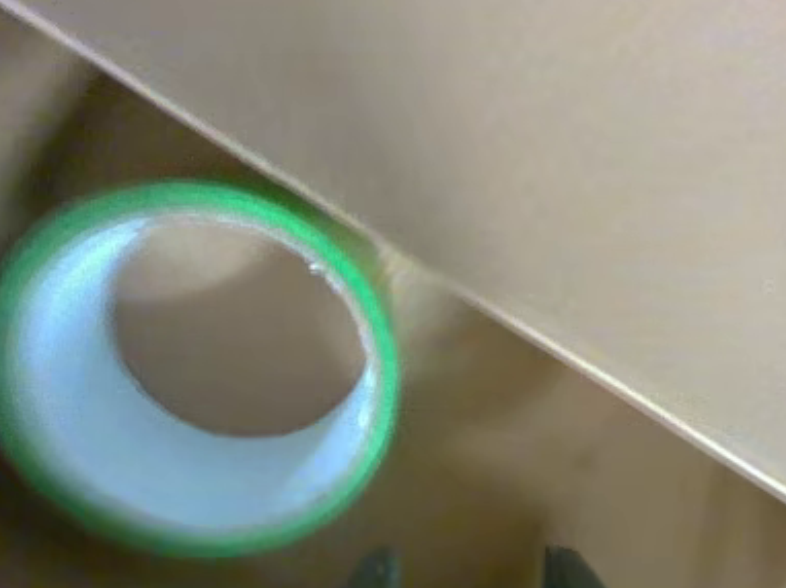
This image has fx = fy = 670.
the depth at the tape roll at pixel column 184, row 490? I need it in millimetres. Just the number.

181

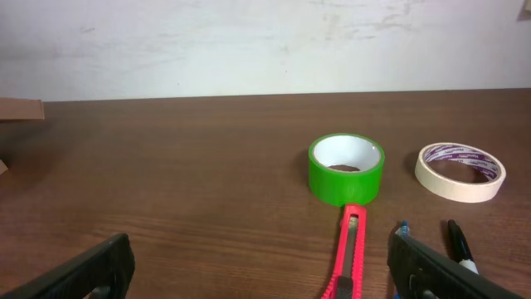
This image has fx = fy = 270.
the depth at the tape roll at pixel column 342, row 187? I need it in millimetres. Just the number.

307

